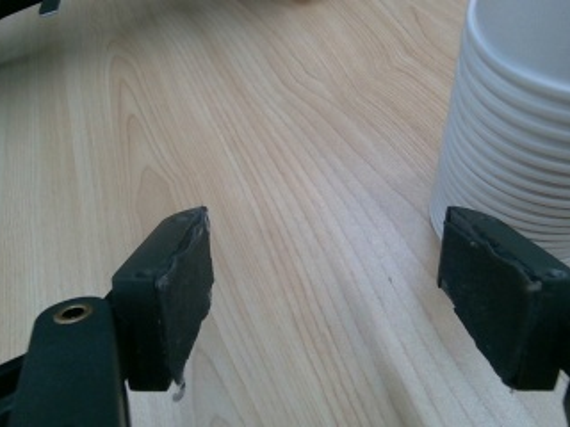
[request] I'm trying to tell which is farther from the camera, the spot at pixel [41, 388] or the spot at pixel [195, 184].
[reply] spot at pixel [195, 184]
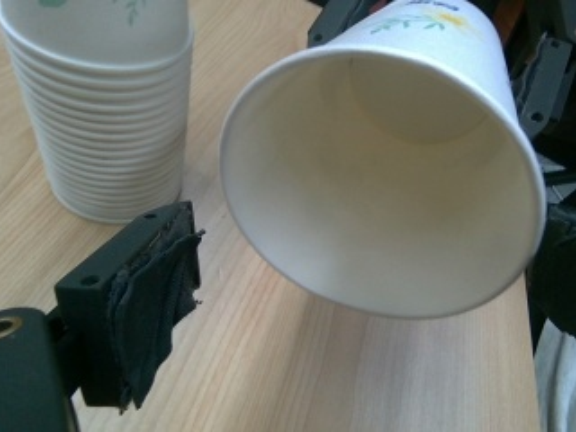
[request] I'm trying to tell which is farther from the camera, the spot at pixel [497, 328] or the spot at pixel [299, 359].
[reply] spot at pixel [497, 328]
